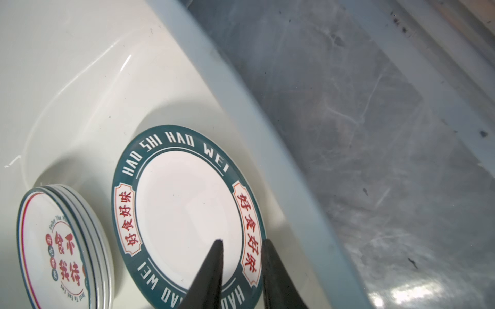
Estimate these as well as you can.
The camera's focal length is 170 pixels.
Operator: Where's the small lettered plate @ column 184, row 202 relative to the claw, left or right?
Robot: left
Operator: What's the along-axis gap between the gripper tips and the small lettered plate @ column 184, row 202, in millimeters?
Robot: approximately 71 mm
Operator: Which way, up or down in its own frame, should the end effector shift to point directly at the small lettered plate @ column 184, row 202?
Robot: down
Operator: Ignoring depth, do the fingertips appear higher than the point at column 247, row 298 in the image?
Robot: yes
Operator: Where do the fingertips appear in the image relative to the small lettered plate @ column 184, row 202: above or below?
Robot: below
